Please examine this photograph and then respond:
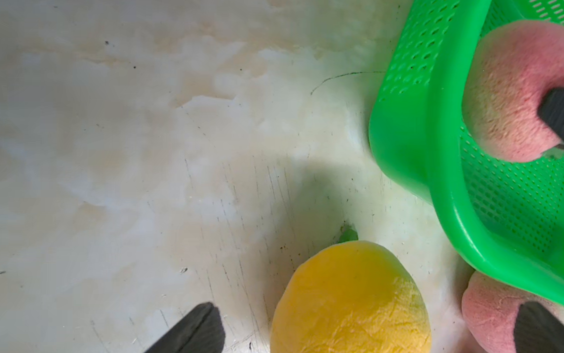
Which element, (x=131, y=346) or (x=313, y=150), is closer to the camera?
(x=131, y=346)

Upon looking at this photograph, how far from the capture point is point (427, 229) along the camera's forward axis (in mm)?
244

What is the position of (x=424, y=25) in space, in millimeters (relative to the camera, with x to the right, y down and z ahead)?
(81, -80, 171)

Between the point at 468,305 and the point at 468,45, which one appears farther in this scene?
the point at 468,305

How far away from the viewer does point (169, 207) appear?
17.4cm

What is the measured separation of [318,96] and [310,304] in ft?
0.347

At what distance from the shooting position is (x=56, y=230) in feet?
0.524

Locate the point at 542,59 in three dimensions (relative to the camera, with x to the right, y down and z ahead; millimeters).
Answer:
(124, -52, 133)

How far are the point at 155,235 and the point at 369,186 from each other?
122 millimetres

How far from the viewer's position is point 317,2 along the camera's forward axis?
0.625 feet

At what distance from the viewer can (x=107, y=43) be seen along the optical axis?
0.157 m

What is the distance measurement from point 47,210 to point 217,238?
0.066 m

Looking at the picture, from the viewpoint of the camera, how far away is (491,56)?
149 mm

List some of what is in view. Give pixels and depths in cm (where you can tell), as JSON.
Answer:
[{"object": "yellow peach", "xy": [347, 339], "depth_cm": 14.1}, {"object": "basket", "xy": [404, 135]}, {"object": "held pink peach", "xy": [519, 89], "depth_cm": 13.9}]

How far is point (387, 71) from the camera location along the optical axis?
199mm

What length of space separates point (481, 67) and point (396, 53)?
5.8 cm

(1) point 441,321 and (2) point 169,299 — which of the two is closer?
(2) point 169,299

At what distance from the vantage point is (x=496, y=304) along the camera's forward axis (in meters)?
0.224
